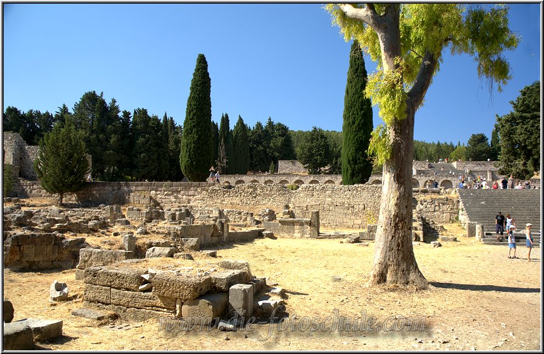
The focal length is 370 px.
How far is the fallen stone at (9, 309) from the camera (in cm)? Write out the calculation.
Opposite edges: (8, 300), (8, 322)
True size ≈ 29.1 cm
Size in the image = 322 - 300 = 22 px
Distance = focal length * true size / size in the image = 370 * 29.1 / 22 = 489.4 cm
